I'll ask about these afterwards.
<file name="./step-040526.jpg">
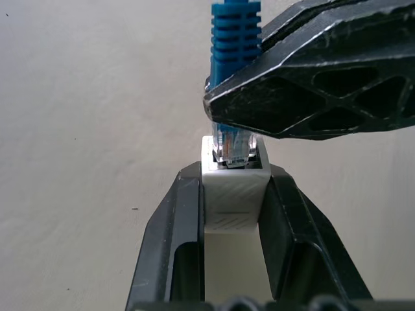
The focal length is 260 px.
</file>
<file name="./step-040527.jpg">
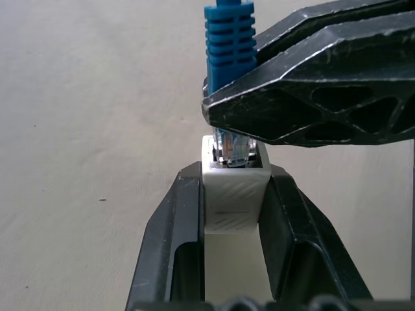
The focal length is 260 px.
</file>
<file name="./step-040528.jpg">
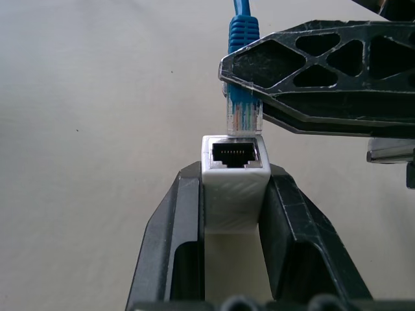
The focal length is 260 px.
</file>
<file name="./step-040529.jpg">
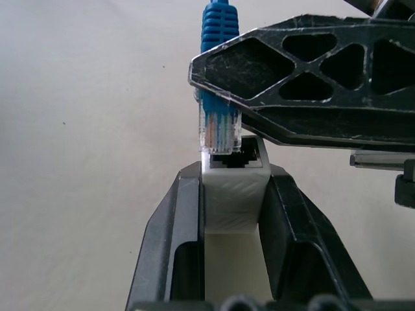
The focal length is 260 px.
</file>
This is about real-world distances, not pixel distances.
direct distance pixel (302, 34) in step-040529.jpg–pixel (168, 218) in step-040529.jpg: 0.056 m.
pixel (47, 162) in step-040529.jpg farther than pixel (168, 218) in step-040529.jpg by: 0.041 m.
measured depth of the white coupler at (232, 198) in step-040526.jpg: 0.080 m.
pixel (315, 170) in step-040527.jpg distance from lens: 0.135 m.
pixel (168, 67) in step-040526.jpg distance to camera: 0.124 m.
